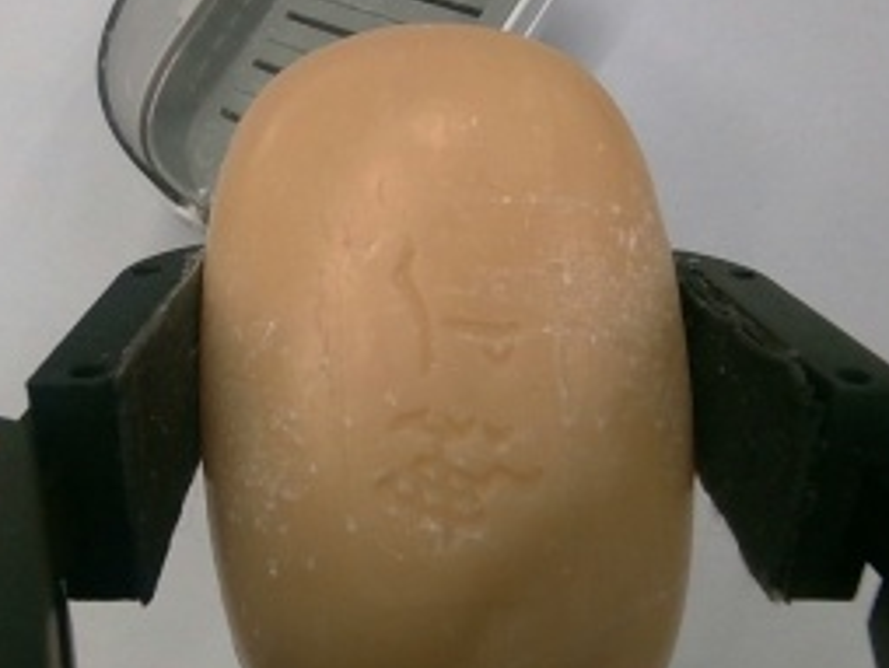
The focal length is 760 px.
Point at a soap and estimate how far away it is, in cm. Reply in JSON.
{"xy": [446, 410], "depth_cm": 7.8}
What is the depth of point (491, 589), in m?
0.08
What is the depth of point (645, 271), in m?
0.09
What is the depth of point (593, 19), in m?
0.23
